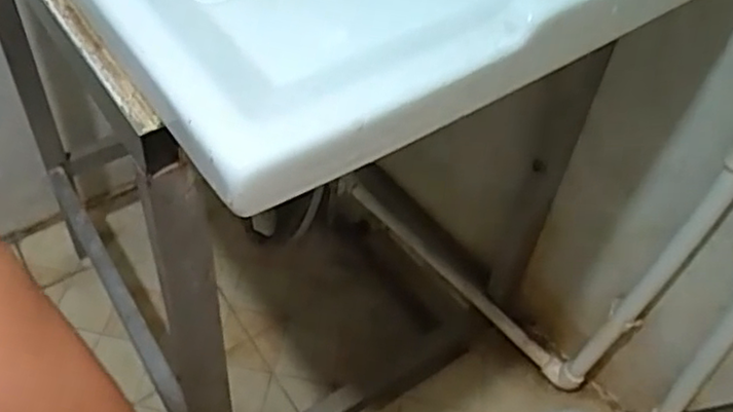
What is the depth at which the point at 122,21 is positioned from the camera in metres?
0.38

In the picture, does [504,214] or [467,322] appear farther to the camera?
[467,322]

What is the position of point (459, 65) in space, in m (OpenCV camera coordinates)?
(0.048, -0.077, 0.366)

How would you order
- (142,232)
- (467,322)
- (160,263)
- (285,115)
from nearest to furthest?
(285,115) < (160,263) < (467,322) < (142,232)

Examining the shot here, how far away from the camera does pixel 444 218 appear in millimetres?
1058

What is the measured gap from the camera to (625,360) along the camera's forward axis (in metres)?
0.94

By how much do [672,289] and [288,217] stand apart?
0.68 m

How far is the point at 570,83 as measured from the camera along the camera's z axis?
2.316 ft

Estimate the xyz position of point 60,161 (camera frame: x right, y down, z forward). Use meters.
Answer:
(-0.522, -0.073, 1.082)

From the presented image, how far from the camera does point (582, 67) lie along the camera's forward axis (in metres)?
0.69

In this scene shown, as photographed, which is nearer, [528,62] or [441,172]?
[528,62]

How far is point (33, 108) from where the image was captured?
3.245ft

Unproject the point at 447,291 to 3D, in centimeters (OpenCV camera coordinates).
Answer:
(12.5, 13.4, 116.2)

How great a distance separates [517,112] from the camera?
751 millimetres

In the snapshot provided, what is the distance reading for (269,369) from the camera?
1.18m

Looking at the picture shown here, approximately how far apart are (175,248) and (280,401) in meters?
0.74

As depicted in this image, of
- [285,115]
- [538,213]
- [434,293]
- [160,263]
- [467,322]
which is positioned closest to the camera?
[285,115]

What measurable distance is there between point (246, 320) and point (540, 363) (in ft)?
1.70

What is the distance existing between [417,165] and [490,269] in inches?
7.17

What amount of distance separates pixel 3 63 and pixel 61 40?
0.61m

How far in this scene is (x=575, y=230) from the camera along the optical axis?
864mm
